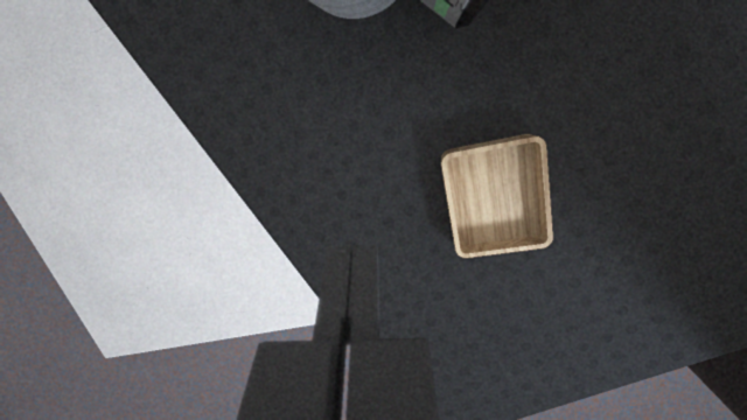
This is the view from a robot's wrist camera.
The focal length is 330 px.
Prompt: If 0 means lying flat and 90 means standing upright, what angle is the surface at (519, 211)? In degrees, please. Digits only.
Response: 0

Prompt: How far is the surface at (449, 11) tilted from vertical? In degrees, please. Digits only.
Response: 11

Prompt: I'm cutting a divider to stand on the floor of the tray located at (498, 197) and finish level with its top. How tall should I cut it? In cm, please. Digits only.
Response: 1.3

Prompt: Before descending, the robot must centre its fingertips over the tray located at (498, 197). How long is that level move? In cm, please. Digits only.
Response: 6.8

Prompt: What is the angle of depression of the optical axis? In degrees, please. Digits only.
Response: 69

